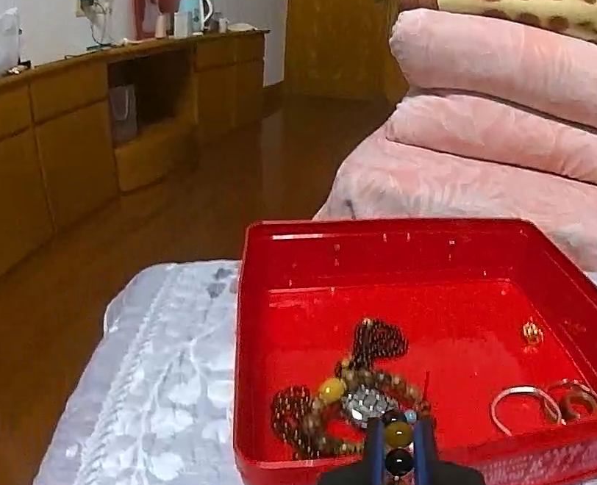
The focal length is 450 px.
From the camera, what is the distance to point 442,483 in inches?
3.10

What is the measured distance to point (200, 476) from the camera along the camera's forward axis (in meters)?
0.229

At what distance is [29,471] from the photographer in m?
0.751

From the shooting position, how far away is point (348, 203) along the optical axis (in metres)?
0.807

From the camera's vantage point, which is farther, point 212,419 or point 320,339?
point 320,339

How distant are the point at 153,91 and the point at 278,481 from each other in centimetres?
226.1

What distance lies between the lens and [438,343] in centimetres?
32.4

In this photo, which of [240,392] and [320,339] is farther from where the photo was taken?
[320,339]

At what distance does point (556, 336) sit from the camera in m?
0.320

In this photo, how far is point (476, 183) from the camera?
794 mm

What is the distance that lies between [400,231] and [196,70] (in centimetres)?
201.9

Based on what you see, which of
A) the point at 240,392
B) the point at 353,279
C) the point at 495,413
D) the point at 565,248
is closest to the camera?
the point at 240,392

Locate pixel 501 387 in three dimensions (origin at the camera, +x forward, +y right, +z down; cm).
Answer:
(27.8, 13.8, 9.9)

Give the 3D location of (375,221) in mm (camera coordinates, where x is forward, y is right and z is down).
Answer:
(364, 62, -17)

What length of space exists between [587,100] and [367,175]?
47.5cm

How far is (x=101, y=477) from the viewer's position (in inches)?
8.85

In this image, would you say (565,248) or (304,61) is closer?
(565,248)

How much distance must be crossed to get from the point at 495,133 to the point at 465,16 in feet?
0.868

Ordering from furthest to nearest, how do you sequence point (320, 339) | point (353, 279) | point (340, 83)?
1. point (340, 83)
2. point (353, 279)
3. point (320, 339)

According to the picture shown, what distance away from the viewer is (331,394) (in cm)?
24.3

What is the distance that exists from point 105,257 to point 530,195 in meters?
1.278

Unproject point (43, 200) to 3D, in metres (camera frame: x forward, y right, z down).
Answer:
(1.416, -0.912, -0.178)

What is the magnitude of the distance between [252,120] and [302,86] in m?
1.355
